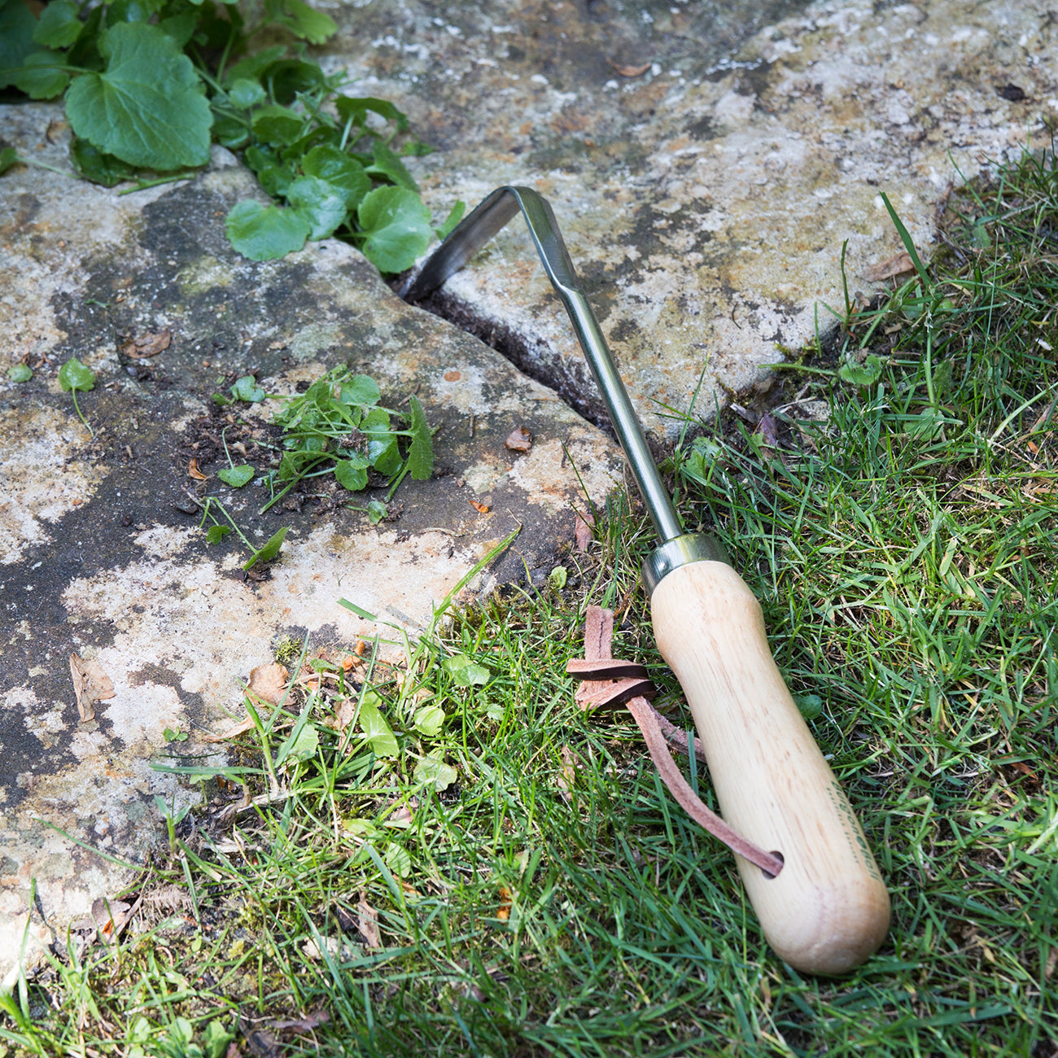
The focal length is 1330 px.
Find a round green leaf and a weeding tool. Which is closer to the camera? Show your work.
Round green leaf: at (143, 101), depth ≈ 54.5 cm
Weeding tool: at (720, 663), depth ≈ 38.0 cm
Depths: 38.0 < 54.5
Closer: weeding tool
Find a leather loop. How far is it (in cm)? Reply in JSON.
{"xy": [651, 729], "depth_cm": 40.5}
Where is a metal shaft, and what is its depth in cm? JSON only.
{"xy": [577, 314], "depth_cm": 44.9}
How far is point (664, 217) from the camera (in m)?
0.54
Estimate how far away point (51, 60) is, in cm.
57.8
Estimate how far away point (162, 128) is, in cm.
54.6
